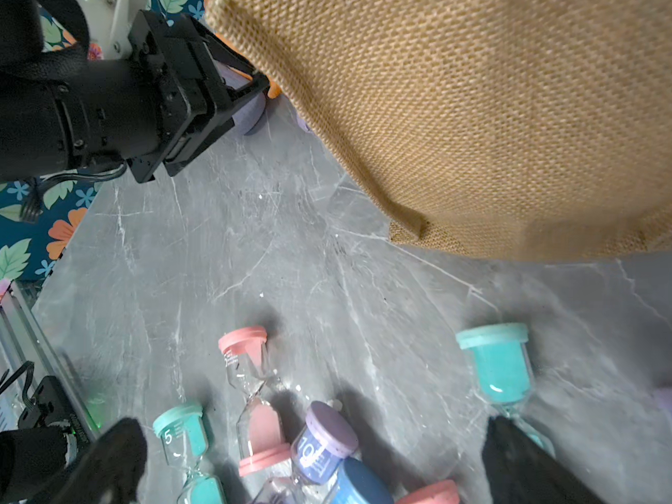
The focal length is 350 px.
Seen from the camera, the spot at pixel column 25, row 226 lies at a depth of 20 inches.
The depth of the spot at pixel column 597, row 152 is 6 inches.
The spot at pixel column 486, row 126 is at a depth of 6 inches.
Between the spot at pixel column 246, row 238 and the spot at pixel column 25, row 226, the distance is 17 inches.
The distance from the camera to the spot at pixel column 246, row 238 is 15 inches.
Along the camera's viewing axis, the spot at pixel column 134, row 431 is 4 inches out.
